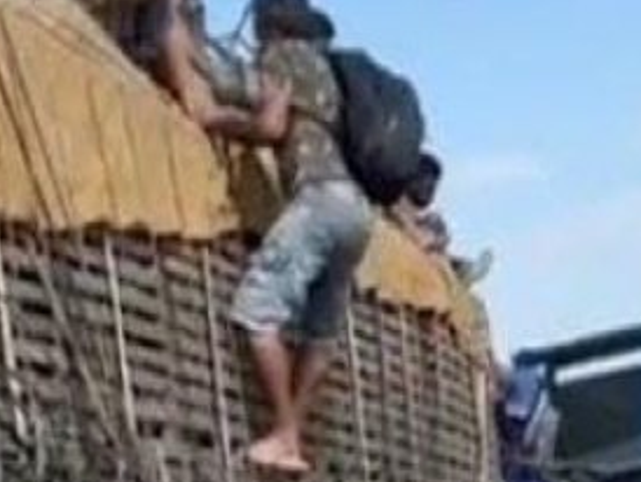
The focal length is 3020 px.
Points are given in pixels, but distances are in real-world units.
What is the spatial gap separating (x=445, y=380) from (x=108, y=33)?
3.54 metres

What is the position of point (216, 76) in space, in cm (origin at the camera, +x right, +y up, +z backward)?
(-37, 59, -1078)

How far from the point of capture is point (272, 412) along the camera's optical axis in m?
10.0

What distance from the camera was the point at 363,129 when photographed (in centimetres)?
1067

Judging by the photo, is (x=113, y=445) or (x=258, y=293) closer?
(x=113, y=445)

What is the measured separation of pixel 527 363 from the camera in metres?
16.2

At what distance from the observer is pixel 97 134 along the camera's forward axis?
8641mm

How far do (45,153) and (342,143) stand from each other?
2.66 metres

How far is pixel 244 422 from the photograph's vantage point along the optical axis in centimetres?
978

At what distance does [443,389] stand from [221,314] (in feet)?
12.8

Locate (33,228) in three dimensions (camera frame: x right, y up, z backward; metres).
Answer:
(-0.75, 0.03, -7.90)

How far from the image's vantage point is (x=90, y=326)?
8.23 metres

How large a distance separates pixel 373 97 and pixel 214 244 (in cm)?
134

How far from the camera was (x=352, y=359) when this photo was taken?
11392 millimetres

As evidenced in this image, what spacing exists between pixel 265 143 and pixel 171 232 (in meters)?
1.34

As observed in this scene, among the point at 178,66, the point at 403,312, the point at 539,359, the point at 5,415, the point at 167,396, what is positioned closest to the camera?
the point at 5,415

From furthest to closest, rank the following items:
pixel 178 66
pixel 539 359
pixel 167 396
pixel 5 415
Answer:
pixel 539 359, pixel 178 66, pixel 167 396, pixel 5 415

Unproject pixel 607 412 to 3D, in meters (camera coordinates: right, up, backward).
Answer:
(1.52, -0.91, -16.11)

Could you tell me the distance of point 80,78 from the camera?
866 cm

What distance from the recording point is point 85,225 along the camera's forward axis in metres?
8.33

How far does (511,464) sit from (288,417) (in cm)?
579

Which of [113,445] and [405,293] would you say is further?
[405,293]

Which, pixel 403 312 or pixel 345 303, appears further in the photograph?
pixel 403 312
